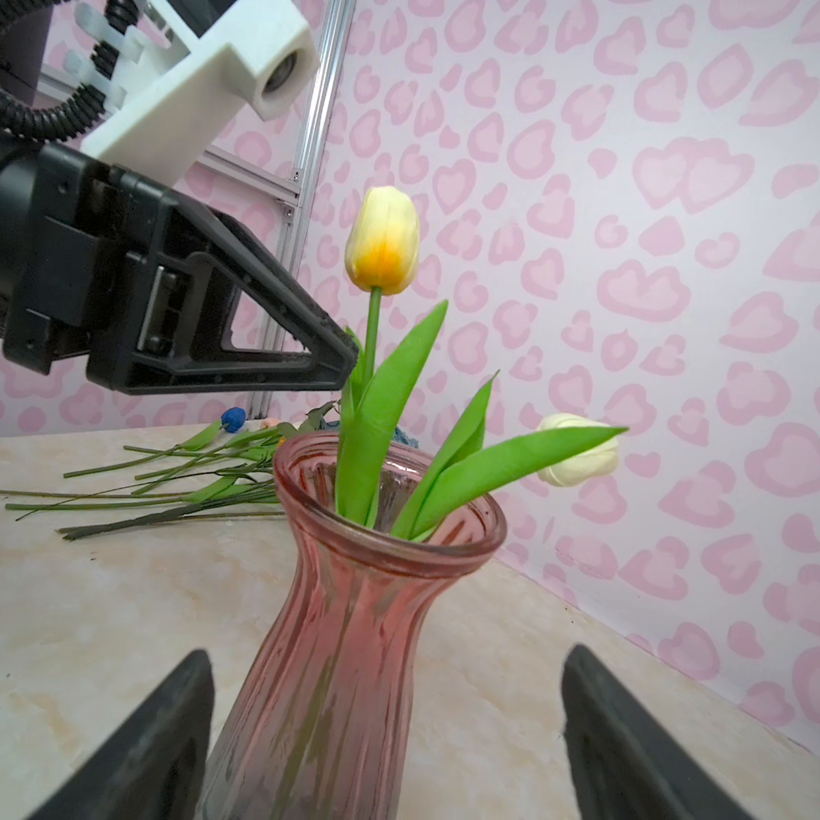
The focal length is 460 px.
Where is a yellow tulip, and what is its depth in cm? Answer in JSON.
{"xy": [382, 251], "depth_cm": 20.2}
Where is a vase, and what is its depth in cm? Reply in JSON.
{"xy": [309, 749], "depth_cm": 18.3}
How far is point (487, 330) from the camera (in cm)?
67.1
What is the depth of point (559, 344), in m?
0.613
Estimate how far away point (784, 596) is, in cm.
48.6
